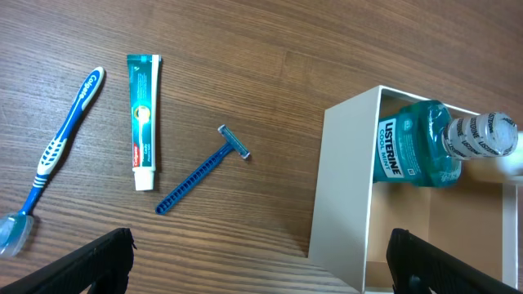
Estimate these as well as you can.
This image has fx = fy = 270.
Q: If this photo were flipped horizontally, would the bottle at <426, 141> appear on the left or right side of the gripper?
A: left
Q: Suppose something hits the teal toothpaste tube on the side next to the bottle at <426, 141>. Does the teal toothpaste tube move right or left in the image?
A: left
